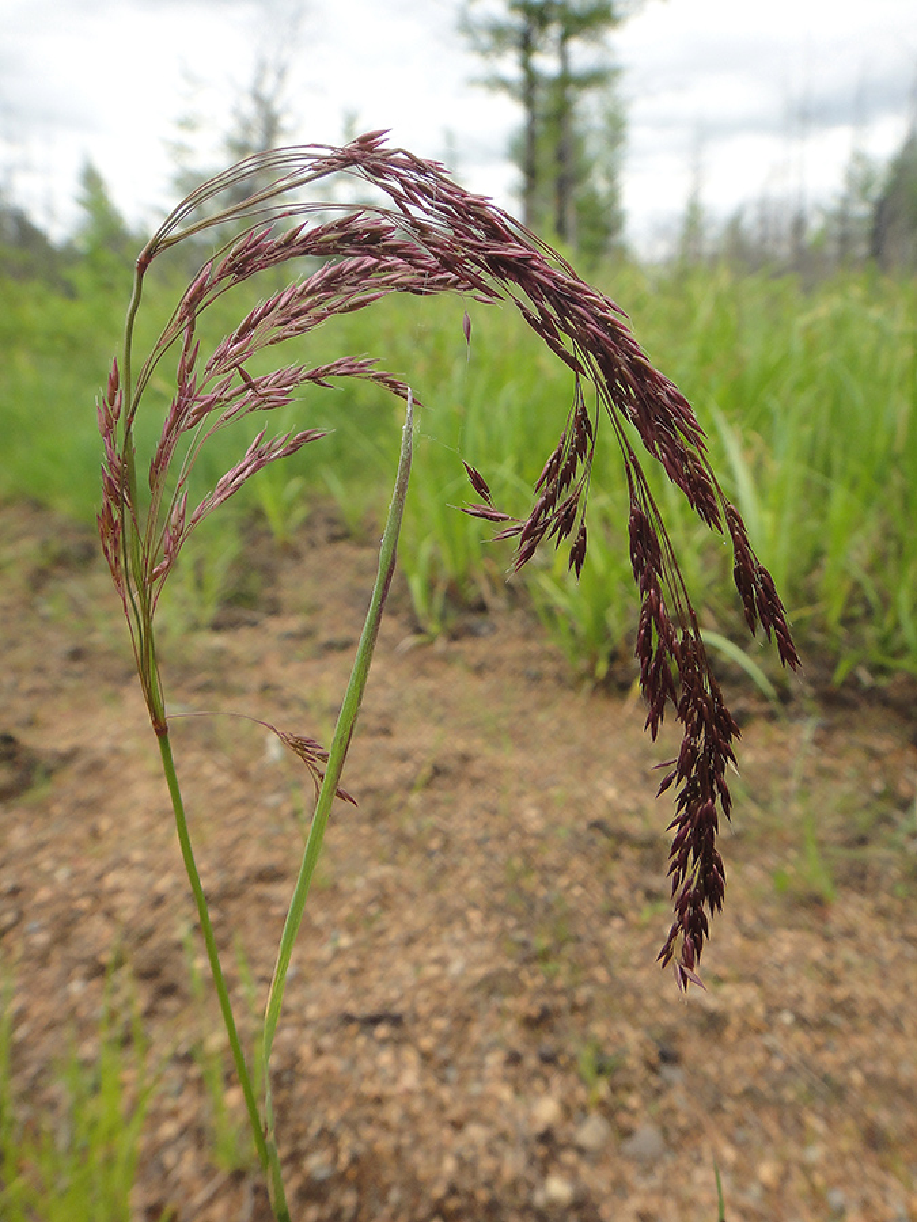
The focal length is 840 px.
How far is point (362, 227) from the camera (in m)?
0.117
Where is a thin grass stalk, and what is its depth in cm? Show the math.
Location: (338, 750)
Endpoints: (268, 1135), (409, 391)
Apparent span = sqrt((409 - 268)**2 + (1135 - 391)**2) = 757 px
Real span ~ 12.0 cm
Distance = focal length * real span / apparent span = 840 * 12.0 / 757 = 13.3 cm
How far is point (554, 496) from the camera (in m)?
0.125
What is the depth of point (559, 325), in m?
0.111
